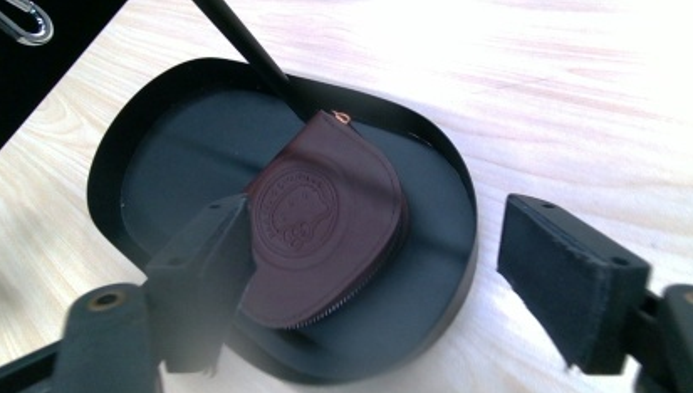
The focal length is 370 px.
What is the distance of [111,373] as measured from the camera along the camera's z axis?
48 mm

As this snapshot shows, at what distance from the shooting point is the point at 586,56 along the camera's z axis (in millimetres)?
204

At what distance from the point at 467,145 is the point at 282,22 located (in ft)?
0.67

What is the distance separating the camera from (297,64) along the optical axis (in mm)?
287

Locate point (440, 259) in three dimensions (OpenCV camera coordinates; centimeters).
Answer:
(4.7, 3.2, 18.5)

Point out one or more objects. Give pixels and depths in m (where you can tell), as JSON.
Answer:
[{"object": "tray", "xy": [458, 277]}, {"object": "pouch", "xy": [324, 220], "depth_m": 0.181}]

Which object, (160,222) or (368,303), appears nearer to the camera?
(368,303)

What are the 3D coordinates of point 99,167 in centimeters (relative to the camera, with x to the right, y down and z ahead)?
(-19.4, -2.3, 28.4)

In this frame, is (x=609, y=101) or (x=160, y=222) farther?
(x=160, y=222)

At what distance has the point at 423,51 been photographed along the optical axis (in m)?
0.25

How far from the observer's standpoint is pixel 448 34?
0.24 metres

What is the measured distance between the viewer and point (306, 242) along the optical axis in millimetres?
182

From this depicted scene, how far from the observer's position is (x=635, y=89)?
0.19 meters

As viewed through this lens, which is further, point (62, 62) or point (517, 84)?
point (62, 62)

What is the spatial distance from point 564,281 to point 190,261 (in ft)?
0.25

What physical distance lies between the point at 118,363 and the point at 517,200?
3.60 inches

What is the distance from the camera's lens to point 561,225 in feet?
0.27

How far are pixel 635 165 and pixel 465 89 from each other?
9.6 centimetres
